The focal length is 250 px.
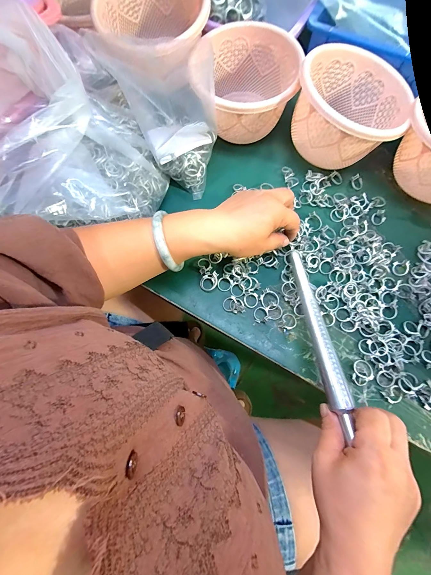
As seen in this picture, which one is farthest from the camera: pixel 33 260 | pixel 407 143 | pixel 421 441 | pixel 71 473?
pixel 407 143

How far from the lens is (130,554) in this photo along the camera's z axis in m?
0.123

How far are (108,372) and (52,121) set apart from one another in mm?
282

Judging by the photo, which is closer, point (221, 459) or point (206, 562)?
point (206, 562)

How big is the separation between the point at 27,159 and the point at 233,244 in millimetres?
238

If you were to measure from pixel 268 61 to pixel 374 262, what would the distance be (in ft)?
1.083

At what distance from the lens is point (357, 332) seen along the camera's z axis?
0.307 metres

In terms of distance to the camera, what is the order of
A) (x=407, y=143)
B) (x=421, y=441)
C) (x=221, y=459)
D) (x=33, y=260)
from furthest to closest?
(x=407, y=143)
(x=421, y=441)
(x=33, y=260)
(x=221, y=459)

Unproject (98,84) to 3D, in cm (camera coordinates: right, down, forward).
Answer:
(-15.5, -27.0, 33.8)

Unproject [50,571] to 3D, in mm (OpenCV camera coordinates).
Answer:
(-69, 119, 106)

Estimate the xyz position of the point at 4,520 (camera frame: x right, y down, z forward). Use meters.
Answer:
(-0.087, 0.096, 0.104)

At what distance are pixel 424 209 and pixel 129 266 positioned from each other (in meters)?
0.409

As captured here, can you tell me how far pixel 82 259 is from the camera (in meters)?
0.243

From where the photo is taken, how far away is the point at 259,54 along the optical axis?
0.376 meters

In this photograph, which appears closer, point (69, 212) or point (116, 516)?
point (116, 516)

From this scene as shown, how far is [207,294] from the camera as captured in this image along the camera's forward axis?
1.078 ft

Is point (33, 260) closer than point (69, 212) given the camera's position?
Yes

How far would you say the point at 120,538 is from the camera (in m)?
0.124

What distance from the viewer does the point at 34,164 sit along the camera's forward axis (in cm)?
27.6

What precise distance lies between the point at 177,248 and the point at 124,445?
0.182 metres

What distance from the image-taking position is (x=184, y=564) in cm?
13.2

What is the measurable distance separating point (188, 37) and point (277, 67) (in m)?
0.136

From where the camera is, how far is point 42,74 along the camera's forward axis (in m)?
0.277
